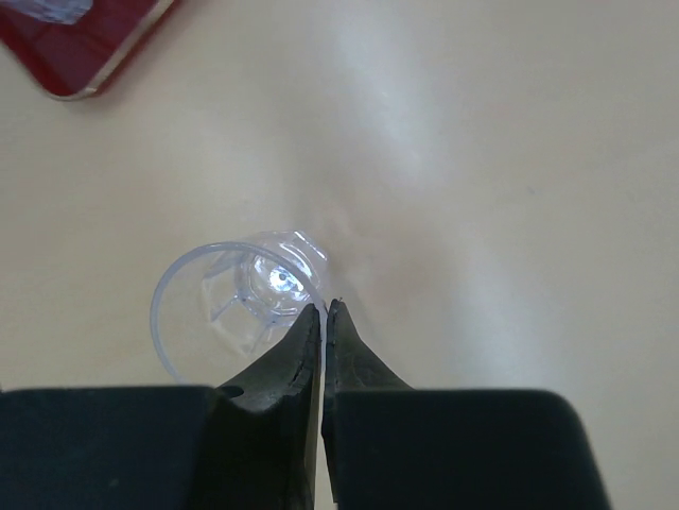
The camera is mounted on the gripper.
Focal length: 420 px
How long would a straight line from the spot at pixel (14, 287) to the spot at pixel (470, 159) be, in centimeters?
32.9cm

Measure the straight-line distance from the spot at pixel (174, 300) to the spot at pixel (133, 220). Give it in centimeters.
6.1cm

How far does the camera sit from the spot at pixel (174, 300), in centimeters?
27.9cm

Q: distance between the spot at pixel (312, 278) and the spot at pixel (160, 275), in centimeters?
10.6cm

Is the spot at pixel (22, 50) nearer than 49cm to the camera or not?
yep

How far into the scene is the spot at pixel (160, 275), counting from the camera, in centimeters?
28.3cm

